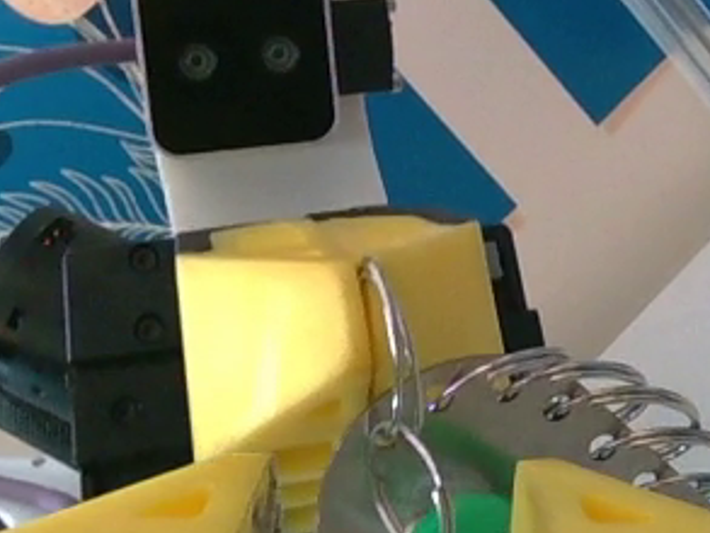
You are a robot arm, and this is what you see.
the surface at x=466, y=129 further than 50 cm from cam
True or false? True.
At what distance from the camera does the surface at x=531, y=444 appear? Approximately 13.4 cm.
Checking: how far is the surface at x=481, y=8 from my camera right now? Approximately 84.7 cm.
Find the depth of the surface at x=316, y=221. Approximately 19.8 cm.
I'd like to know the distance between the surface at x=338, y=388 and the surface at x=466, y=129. Approximately 76.0 cm.
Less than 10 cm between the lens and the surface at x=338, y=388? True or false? False.
